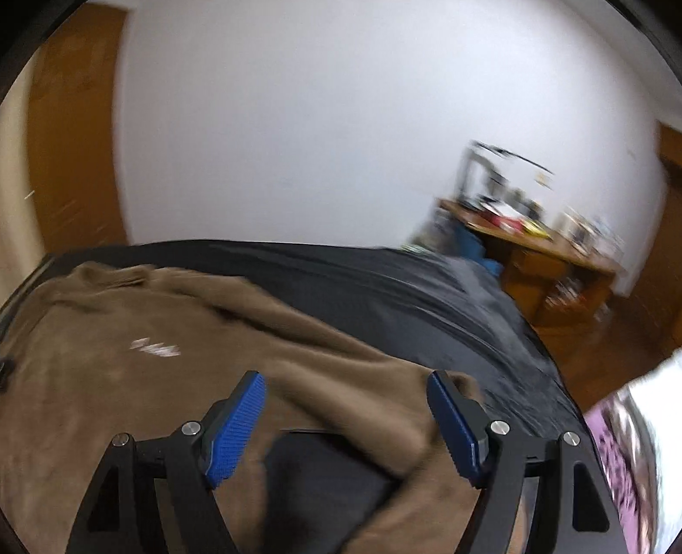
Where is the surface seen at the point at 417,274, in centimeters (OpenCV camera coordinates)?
(13.1, -0.6, 45.3)

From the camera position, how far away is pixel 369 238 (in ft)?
5.613

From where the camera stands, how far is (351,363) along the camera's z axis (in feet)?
0.845

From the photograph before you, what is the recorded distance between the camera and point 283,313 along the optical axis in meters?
0.281

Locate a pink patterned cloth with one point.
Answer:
(615, 459)

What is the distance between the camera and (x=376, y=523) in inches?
5.86

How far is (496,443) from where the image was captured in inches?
2.32

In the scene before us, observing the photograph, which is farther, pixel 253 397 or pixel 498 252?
pixel 498 252

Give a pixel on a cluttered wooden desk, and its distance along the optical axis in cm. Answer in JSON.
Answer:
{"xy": [536, 242], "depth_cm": 123.9}

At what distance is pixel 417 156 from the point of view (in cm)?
143.2

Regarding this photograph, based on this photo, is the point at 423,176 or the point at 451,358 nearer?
the point at 451,358

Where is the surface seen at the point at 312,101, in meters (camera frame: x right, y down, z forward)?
(-0.157, -0.960, 1.240)

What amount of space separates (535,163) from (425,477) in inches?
79.90

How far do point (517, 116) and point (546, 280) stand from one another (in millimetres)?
1072

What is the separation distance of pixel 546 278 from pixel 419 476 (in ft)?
5.392

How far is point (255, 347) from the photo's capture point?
0.269 m

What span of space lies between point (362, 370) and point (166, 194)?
5.683 ft

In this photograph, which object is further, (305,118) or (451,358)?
(305,118)

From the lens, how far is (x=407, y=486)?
0.565ft
